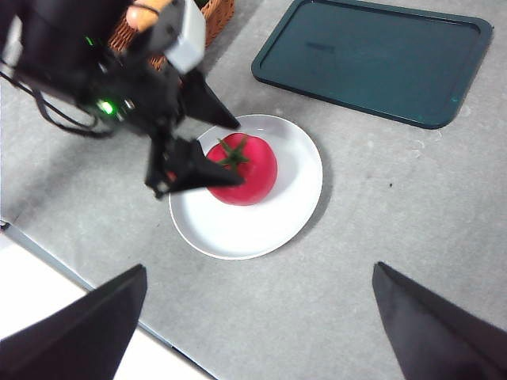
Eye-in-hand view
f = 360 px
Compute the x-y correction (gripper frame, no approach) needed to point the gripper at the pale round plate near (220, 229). Left by 4.5 centimetres, down by 12.0 centimetres.
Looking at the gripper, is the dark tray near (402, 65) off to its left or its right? Right.
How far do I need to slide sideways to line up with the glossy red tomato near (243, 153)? Left by 1.7 centimetres.
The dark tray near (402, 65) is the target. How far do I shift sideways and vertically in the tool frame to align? Right by 17.2 centimetres, up by 5.5 centimetres.
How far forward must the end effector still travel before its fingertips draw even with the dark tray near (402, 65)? Around 35.6 centimetres.
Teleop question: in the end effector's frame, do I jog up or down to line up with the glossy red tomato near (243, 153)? Down.
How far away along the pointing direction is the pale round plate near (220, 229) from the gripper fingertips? Around 26.1 centimetres.
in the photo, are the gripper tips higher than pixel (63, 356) Yes.
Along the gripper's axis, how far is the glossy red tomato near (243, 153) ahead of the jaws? Around 25.3 centimetres.
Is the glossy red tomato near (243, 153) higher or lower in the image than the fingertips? Higher.
